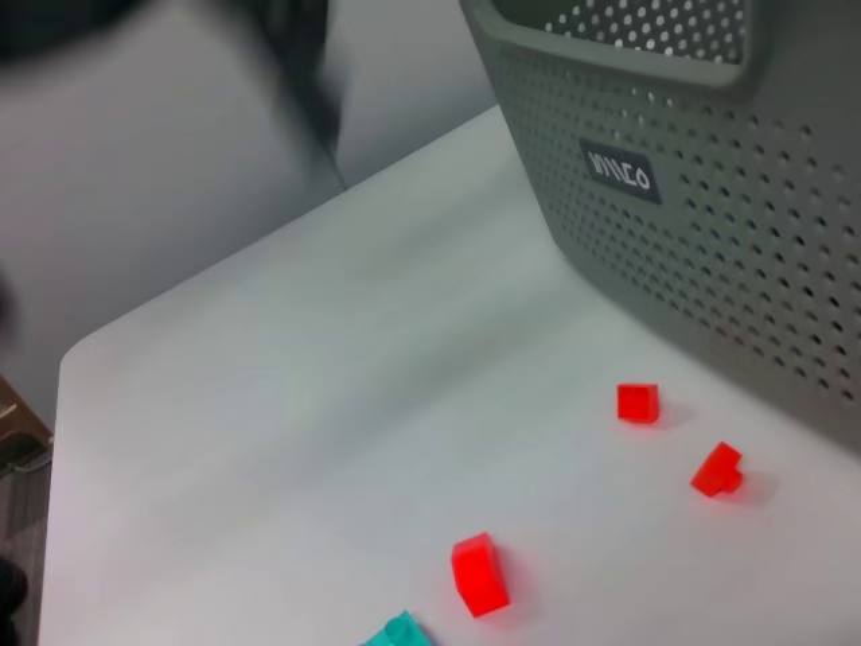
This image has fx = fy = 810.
Operator: After a left-right flip of the image, is the small red block @ 635,397 to the left or right of the teal block @ 401,626?
Robot: left
Operator: Would rotating the camera to the right push the grey-green storage bin @ 686,131 further from the centre of view?
Robot: no
Operator: If someone said the small red block @ 635,397 is to the right of the teal block @ 401,626 in this photo, would they be wrong?
Robot: no
Operator: If you index the photo as a matrix with rows counted from the top, does the teal block @ 401,626 sit in a later row than the small red block @ 635,397?
Robot: yes
Operator: If the image were flipped top to bottom before planning, on which side, right or left, would the grey-green storage bin @ 686,131 appear?
Robot: right
